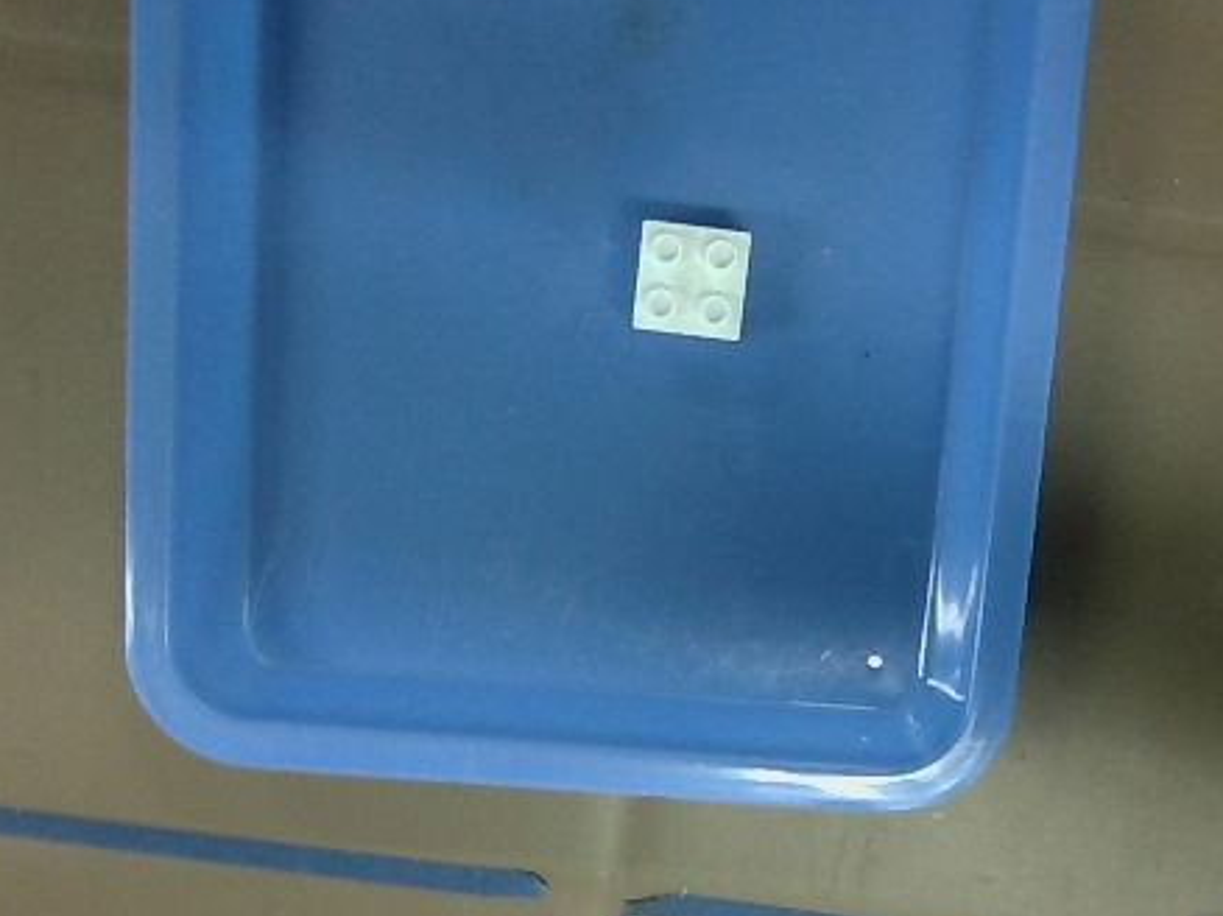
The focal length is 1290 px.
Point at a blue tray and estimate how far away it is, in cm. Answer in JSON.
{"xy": [481, 532], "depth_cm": 43.0}
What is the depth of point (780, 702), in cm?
42.7
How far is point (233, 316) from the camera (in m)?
0.395
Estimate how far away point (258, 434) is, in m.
0.418
